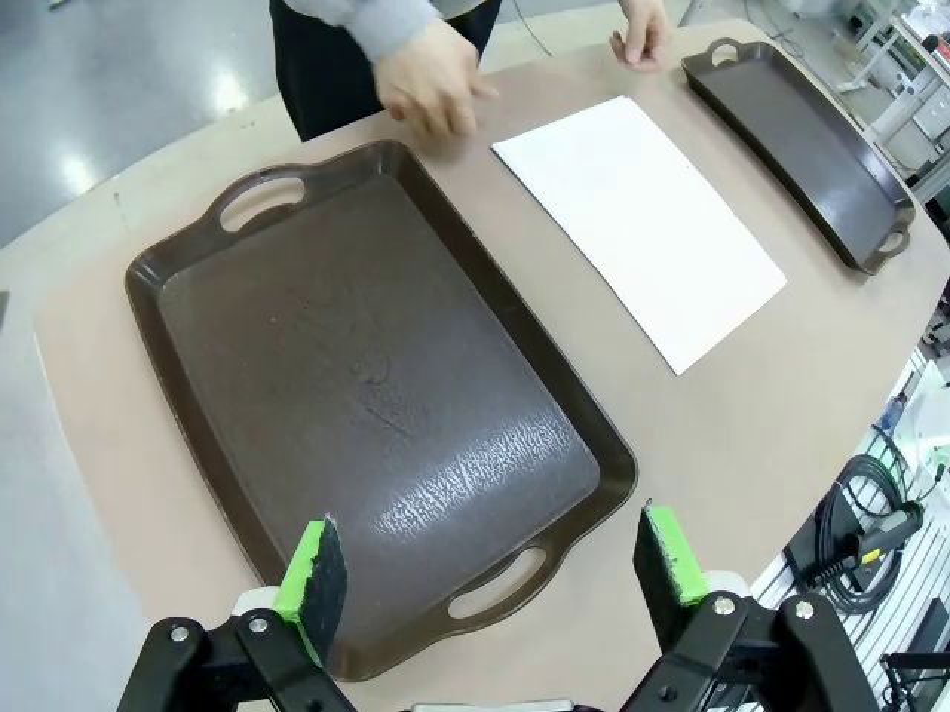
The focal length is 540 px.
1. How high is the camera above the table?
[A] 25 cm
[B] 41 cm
[B] 41 cm
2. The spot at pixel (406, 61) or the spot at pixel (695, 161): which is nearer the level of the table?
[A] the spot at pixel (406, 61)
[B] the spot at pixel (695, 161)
[B] the spot at pixel (695, 161)
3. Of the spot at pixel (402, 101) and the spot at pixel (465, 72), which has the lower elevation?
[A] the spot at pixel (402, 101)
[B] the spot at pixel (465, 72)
[A] the spot at pixel (402, 101)
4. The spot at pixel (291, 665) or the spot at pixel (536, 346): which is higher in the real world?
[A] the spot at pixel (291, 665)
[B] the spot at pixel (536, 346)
[A] the spot at pixel (291, 665)
